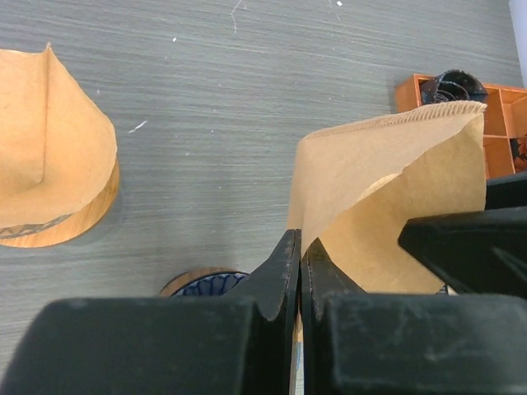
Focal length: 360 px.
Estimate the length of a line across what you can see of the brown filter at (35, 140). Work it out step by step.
True span: about 8.6 cm
Edges: (35, 53), (35, 223)
Span in pixels = 223 - 53 = 170 px
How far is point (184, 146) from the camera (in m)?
0.420
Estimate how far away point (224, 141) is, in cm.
44.0
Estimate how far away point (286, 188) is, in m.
0.460
